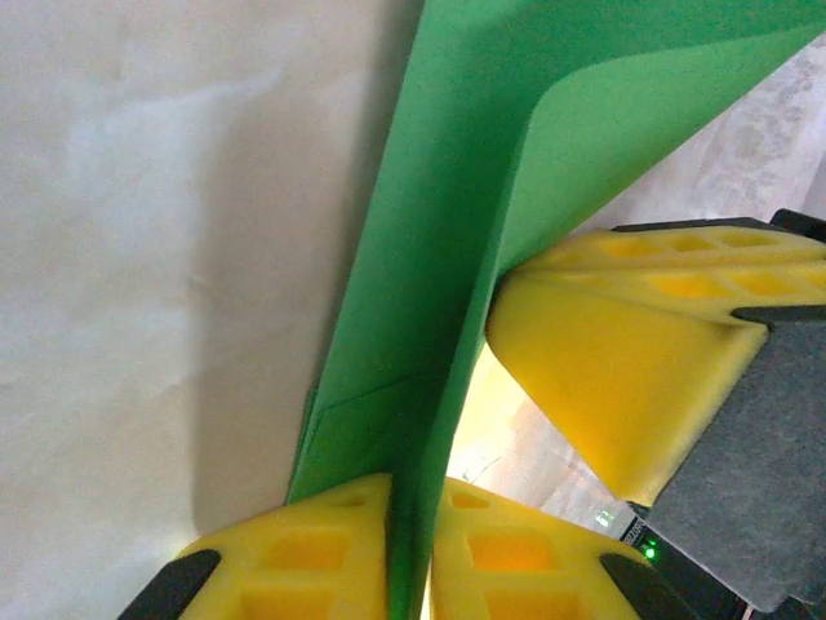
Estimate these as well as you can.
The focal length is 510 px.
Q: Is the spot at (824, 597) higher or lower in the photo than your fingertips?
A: In the photo, the spot at (824, 597) appears lower than the fingertips.
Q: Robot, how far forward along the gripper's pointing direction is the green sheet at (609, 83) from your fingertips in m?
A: Along where the gripper points, the separation between its tips and the green sheet is 0.006 meters.
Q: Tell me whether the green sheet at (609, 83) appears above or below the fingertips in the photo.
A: In the photo, the green sheet at (609, 83) is above the fingertips.
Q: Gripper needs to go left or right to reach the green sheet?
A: For alignment with the green sheet, the direction of travel is right.
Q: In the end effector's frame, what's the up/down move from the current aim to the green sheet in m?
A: Measured in the wrist cam image, the green sheet's vertical distance from the end effector's aim line is 0.070 meters up.
